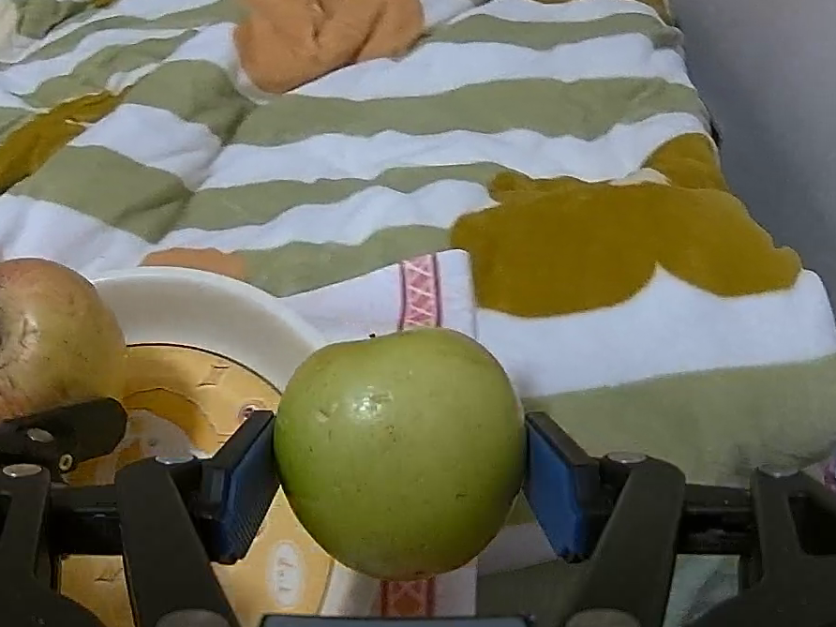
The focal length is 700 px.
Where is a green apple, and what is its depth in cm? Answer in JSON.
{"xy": [397, 434], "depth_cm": 11.7}
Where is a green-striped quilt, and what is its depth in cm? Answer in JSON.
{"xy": [299, 104], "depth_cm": 72.0}
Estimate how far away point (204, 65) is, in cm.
69.6
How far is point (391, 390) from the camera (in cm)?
12.1
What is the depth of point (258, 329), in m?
0.254
